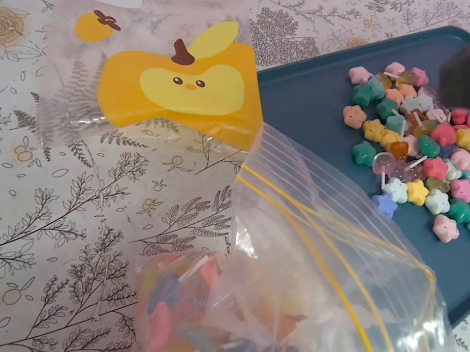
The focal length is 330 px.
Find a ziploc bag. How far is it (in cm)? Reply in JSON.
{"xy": [158, 71], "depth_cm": 26.5}
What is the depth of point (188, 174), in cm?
26.9
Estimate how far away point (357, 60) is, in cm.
38.7
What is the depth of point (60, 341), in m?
0.200
